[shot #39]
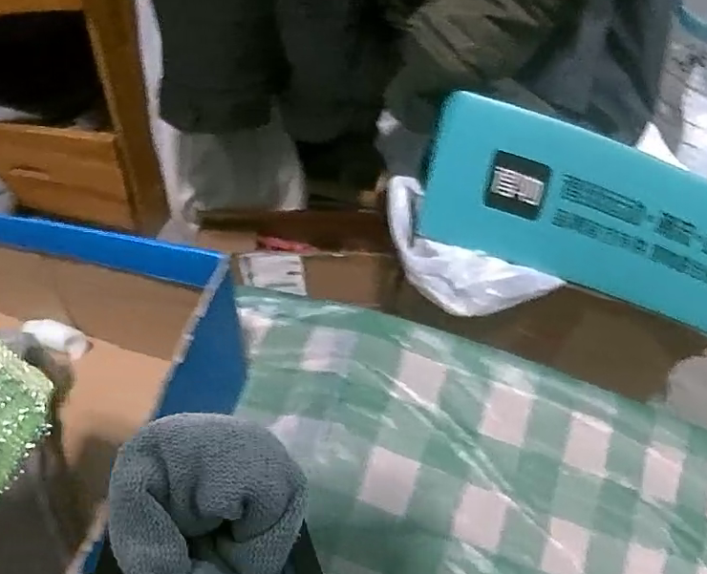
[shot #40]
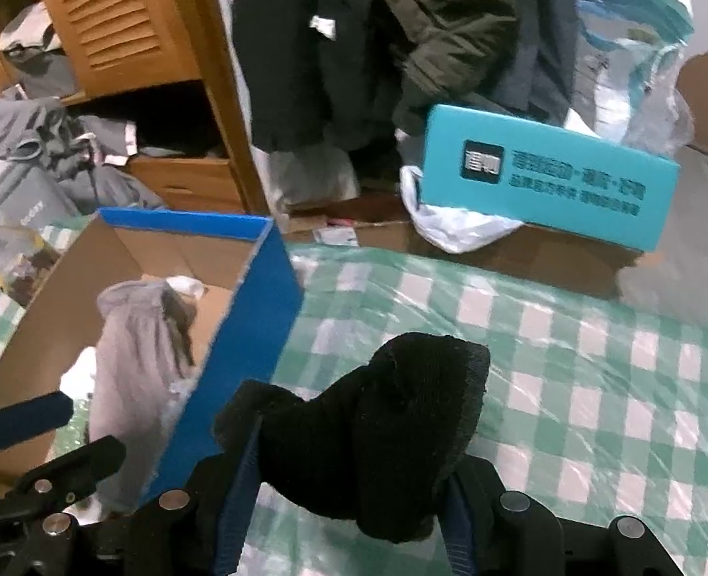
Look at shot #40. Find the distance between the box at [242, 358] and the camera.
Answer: About 28.6 cm
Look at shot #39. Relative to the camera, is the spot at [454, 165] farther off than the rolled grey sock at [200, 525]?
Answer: Yes
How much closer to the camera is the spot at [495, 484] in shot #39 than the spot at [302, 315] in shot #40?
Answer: 5.5 cm
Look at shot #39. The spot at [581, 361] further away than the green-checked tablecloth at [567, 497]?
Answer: Yes
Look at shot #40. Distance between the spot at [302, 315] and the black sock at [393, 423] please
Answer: About 29.5 cm
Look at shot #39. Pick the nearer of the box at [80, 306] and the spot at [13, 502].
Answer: The spot at [13, 502]
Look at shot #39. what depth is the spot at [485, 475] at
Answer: About 32.8 cm
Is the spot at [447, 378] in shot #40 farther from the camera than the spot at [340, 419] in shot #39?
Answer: No
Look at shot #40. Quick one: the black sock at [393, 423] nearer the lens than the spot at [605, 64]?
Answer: Yes
